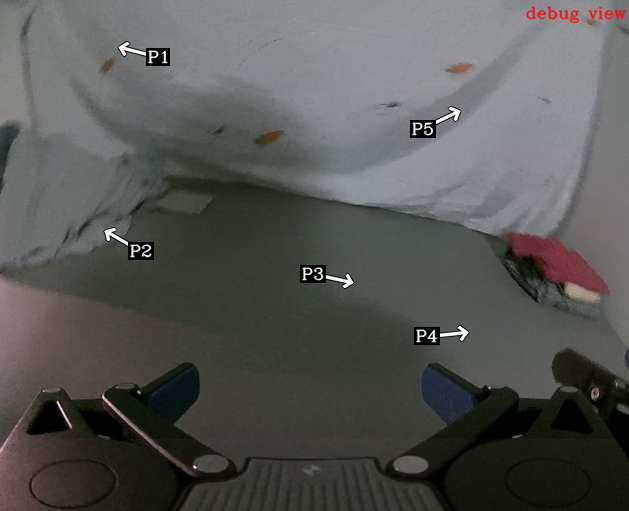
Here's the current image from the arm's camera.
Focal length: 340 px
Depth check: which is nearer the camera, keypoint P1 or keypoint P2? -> keypoint P2
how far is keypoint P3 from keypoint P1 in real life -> 82.7 centimetres
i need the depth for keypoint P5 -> 77.2 centimetres
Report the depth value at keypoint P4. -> 50.2 centimetres
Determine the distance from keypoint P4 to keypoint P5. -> 58.7 centimetres
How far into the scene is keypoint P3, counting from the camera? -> 56.4 centimetres
